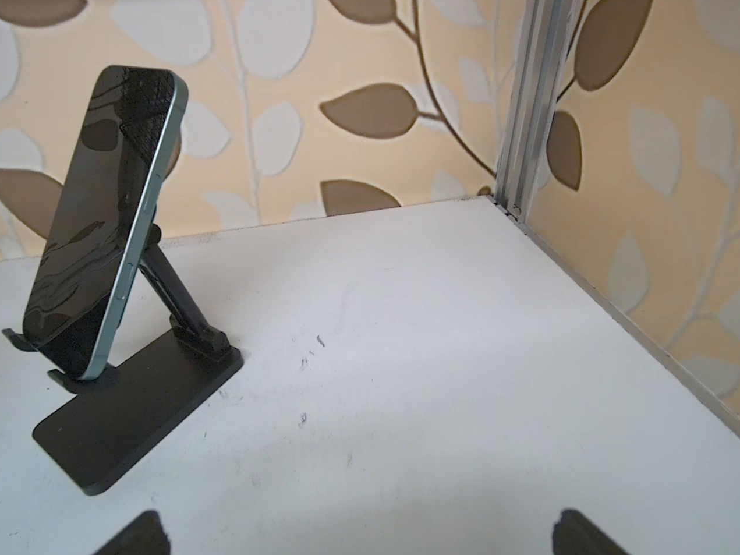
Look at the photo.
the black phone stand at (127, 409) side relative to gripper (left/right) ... left
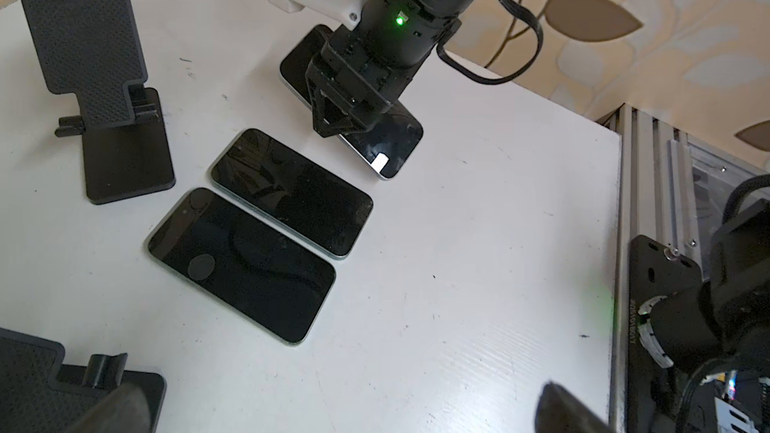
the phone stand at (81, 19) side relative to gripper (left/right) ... left
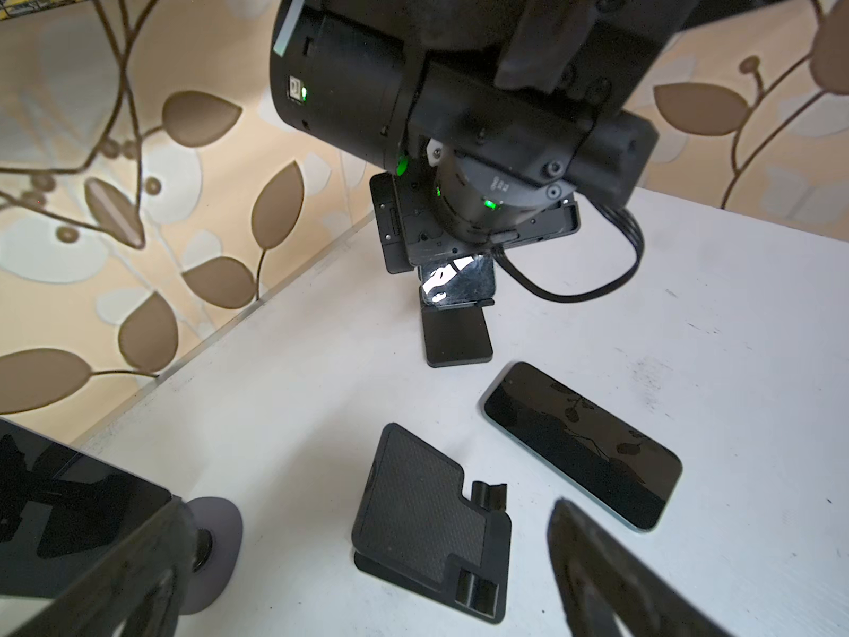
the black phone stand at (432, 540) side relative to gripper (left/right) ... right
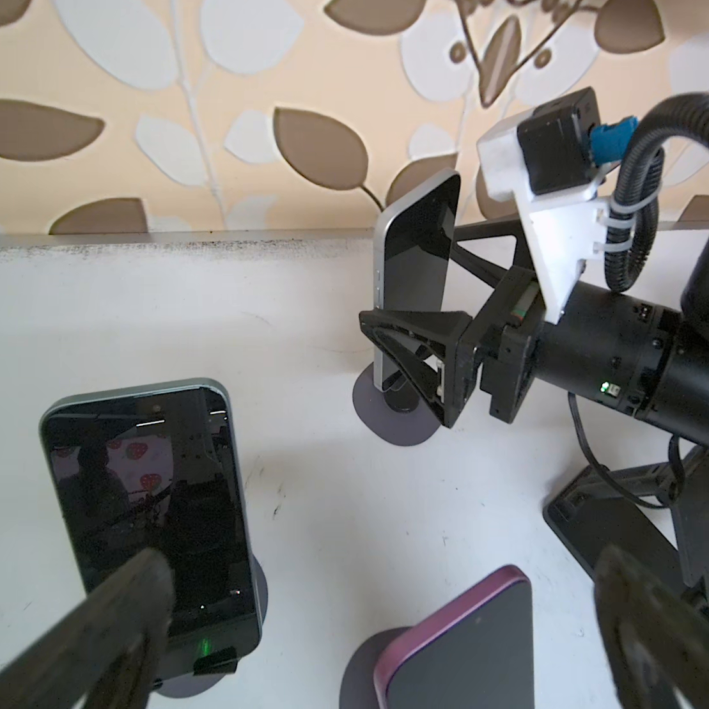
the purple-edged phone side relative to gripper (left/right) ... right
